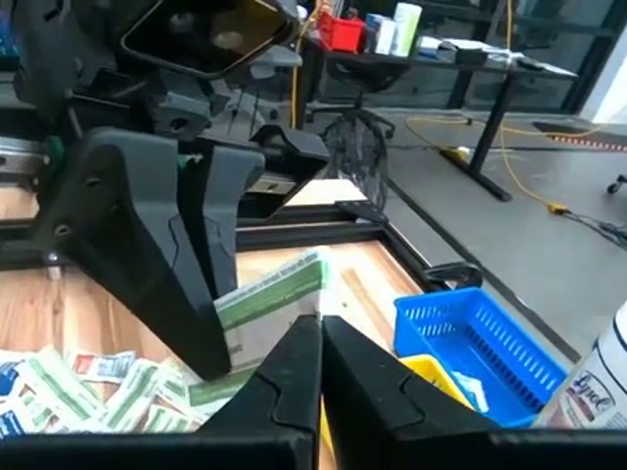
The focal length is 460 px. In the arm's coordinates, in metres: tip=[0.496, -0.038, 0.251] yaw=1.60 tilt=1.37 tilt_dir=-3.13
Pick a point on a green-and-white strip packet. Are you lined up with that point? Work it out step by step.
Green-and-white strip packet: pixel (67, 395)
Going straight down, the gripper lands: below the image
Offset right in the image ~ -0.158 m
Offset up in the image ~ 0.167 m
Image right, in the arm's axes = (cos(yaw), sin(yaw)) = (cos(1.60), sin(1.60)) = (-0.029, 1.000)
Image up, in the arm's axes = (-sin(yaw), cos(yaw)) = (-1.000, -0.029)
Move = offset right * image right + offset up * image up = -0.158 * (-0.029, 1.000) + 0.167 * (-1.000, -0.029) = (-0.162, -0.163) m
Goal = tip + move = (0.496, -0.038) + (-0.162, -0.163) = (0.334, -0.201) m
Distance to move = sqrt((-0.162)**2 + (-0.163)**2) = 0.230 m
Lined up (within 0.02 m)? 0.230 >= 0.02, so no
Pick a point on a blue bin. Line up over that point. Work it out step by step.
Blue bin: pixel (456, 326)
Going straight down, the gripper lands: below the image
Offset right in the image ~ 0.209 m
Offset up in the image ~ 0.299 m
Image right, in the arm's axes = (cos(yaw), sin(yaw)) = (cos(1.60), sin(1.60)) = (-0.029, 1.000)
Image up, in the arm's axes = (-sin(yaw), cos(yaw)) = (-1.000, -0.029)
Move = offset right * image right + offset up * image up = 0.209 * (-0.029, 1.000) + 0.299 * (-1.000, -0.029) = (-0.305, 0.200) m
Goal = tip + move = (0.496, -0.038) + (-0.305, 0.200) = (0.191, 0.162) m
Distance to move = sqrt((-0.305)**2 + 0.200**2) = 0.365 m
Lined up already (within 0.02 m)? 0.365 >= 0.02, so no
